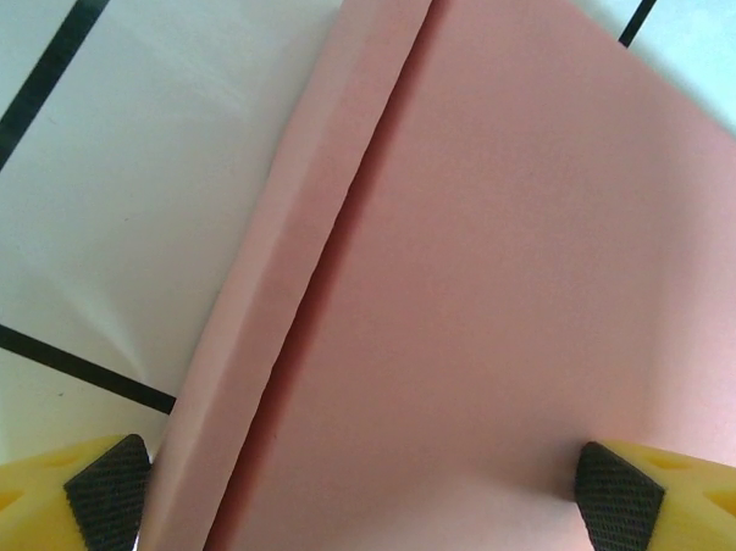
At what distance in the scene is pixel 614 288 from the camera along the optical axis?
0.097 meters

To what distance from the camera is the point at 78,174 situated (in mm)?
84

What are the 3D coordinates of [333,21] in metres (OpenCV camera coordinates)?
(-0.007, -0.050, 0.095)

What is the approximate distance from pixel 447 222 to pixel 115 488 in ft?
0.240

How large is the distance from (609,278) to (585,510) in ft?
0.148

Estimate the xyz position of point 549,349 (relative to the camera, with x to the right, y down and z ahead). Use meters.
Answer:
(0.034, 0.014, 0.090)

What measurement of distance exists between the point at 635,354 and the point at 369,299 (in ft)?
0.201

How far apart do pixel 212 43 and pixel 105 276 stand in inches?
1.87

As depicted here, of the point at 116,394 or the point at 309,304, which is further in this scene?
the point at 116,394

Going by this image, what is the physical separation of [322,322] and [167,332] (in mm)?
40

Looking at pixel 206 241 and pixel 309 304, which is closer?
pixel 309 304

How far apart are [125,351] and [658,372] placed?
11.0 centimetres

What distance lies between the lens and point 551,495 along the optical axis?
3.71 inches

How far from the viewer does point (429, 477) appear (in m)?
0.082

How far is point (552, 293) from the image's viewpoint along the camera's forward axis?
9.0 centimetres

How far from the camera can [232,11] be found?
88 millimetres

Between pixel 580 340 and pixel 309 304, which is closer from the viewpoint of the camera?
pixel 309 304

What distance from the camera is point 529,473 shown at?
91 millimetres

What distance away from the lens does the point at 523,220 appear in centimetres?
8.7

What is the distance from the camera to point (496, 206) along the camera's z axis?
0.085 meters

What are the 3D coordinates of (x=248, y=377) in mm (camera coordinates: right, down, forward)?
(-16, 14, 65)
